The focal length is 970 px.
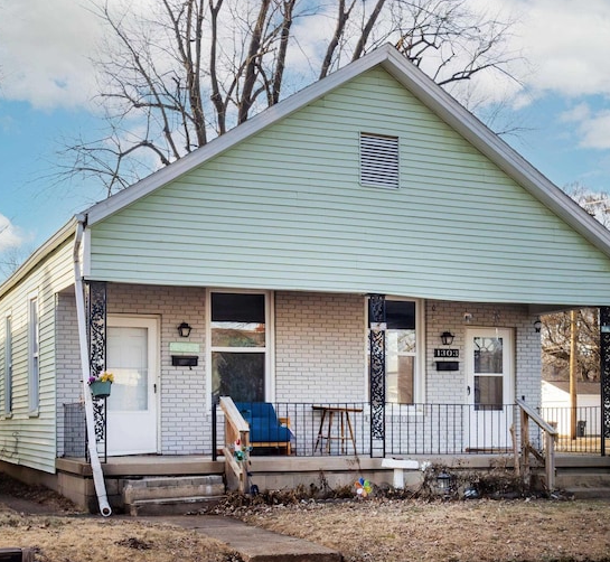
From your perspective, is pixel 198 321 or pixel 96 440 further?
pixel 198 321

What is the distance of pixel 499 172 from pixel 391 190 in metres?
2.17

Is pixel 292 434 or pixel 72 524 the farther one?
pixel 292 434

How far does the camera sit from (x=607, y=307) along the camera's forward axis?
16.9 m

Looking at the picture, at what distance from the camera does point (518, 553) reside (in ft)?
31.1

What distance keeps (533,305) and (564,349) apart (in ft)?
82.2

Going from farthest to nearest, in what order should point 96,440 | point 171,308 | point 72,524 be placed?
1. point 171,308
2. point 96,440
3. point 72,524

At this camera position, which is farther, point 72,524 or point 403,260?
point 403,260

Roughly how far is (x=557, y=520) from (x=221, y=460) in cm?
472

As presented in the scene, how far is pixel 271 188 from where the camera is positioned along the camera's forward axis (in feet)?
48.4

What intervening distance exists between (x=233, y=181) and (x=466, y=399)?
240 inches

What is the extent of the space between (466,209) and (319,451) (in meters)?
4.68

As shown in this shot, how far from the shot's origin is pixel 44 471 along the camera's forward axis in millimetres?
16103

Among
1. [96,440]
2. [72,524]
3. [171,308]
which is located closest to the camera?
[72,524]

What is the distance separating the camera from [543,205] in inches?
655

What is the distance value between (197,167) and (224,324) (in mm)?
2935

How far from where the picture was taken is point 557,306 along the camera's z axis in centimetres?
1718

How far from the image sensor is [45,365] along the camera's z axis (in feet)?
51.7

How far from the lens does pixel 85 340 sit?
1329cm

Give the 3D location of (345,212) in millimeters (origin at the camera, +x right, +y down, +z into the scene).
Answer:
(631, -1078, 15125)

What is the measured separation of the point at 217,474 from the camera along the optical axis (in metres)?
13.3

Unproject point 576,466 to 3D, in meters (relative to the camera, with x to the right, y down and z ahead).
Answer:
(4.42, 3.01, 15.76)

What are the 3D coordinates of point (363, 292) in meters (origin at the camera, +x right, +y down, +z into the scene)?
(0.91, 0.18, 15.08)
